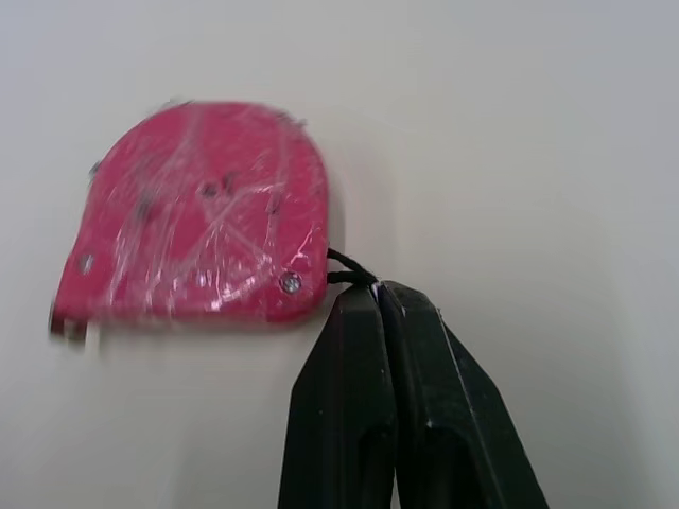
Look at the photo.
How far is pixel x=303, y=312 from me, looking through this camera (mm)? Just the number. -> 91
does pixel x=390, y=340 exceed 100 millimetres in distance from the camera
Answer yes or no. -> No.
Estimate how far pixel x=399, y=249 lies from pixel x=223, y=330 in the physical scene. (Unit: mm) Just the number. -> 47
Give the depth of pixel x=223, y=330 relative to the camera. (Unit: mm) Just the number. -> 98
